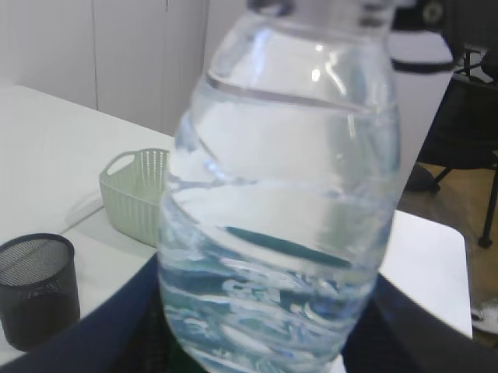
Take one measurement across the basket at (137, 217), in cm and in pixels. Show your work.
True span ≈ 14.7 cm
Edge pixels: (126, 235), (134, 151)
Span in pixels = √((134 - 126)² + (235 - 151)²) = 84 px
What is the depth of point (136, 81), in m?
1.551
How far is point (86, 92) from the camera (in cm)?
132.0
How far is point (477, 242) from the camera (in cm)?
205.1
